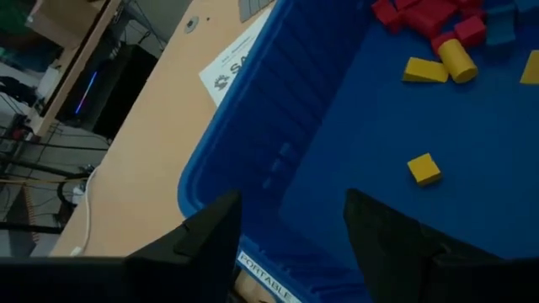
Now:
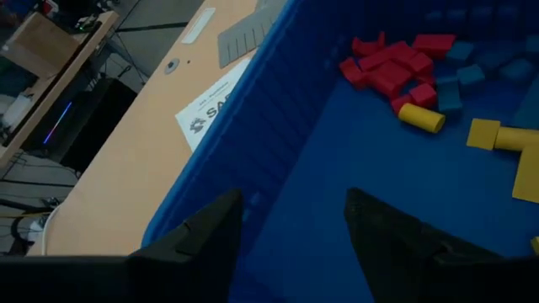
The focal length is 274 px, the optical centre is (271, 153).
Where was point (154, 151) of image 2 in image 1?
[180, 111]
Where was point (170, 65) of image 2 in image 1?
[189, 24]
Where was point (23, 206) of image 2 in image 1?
[64, 173]
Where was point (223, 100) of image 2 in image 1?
[246, 55]
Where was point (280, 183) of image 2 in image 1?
[309, 134]
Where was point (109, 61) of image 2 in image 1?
[129, 28]
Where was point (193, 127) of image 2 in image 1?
[217, 84]
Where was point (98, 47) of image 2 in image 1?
[116, 13]
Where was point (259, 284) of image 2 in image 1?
[291, 232]
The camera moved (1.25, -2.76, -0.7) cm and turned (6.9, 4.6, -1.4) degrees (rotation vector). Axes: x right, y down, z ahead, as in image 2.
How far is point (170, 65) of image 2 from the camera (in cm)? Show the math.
Same point in image 1: (189, 24)
Lens distortion: small
Without the rotation = (189, 24) rotated by (-6.9, -4.6, 1.4) degrees = (172, 57)
Shift in y = 57 - 65 = -8 px, too small to triangulate
Estimated depth ≈ 102.8 cm
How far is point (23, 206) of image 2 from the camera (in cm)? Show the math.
Same point in image 1: (64, 173)
Lens distortion: small
Without the rotation = (64, 173) rotated by (-6.9, -4.6, 1.4) degrees = (22, 203)
Shift in y = 203 - 206 = -3 px, too small to triangulate
Estimated depth ≈ 205.6 cm
